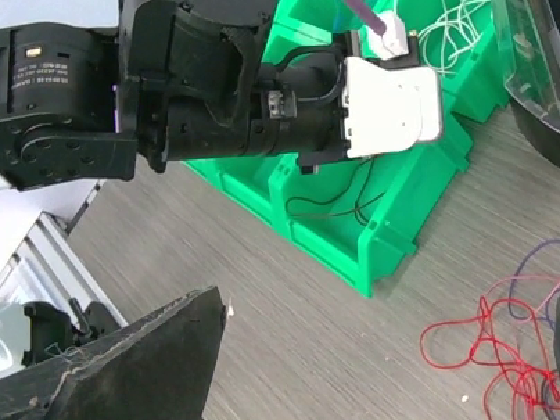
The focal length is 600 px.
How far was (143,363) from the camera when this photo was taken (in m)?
0.111

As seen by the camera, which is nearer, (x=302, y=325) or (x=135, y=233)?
(x=302, y=325)

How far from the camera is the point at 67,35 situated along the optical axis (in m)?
0.344

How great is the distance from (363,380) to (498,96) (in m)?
0.281

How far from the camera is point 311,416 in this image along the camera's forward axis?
54.6 centimetres

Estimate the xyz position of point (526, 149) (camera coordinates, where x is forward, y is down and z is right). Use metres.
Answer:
(0.498, -0.054, 0.214)

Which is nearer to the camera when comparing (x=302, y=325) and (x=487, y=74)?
(x=487, y=74)

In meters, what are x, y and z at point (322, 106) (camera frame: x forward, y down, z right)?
(0.381, -0.065, 0.028)

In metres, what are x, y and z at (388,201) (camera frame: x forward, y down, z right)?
(0.476, -0.007, 0.088)

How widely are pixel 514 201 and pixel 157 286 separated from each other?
1.413ft

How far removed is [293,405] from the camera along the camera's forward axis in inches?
22.13

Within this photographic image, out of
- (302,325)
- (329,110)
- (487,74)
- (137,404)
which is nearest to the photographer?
(137,404)

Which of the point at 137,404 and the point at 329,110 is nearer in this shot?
the point at 137,404

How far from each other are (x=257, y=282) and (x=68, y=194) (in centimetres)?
41.3

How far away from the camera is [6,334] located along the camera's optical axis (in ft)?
1.933

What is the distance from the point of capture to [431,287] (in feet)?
1.679

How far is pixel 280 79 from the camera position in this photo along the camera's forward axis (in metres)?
0.378

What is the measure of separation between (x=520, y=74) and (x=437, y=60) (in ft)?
0.566

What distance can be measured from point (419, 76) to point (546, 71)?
11.4cm

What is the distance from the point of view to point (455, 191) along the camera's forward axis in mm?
528

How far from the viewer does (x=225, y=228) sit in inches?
27.47

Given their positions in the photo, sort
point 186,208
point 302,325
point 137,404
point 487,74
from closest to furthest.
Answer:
point 137,404 < point 487,74 < point 302,325 < point 186,208

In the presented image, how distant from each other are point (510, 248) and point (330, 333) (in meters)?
0.188
